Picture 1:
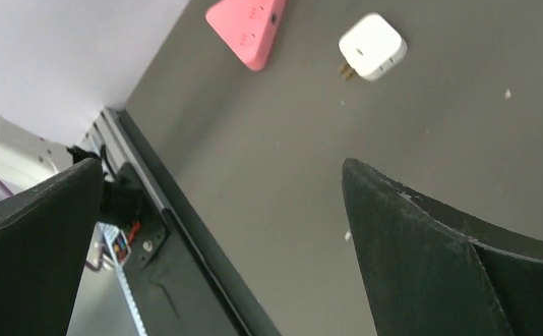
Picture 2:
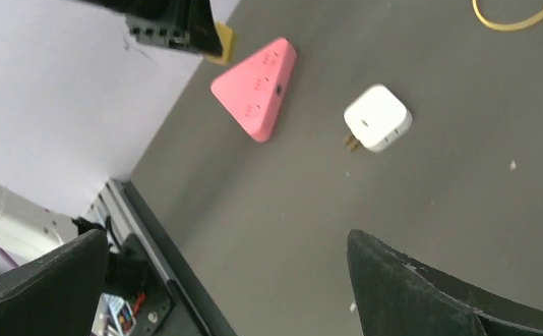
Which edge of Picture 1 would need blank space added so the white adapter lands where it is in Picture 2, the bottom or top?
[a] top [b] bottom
a

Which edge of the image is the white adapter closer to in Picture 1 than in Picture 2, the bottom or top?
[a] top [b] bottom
a

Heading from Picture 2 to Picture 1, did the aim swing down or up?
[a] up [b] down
b

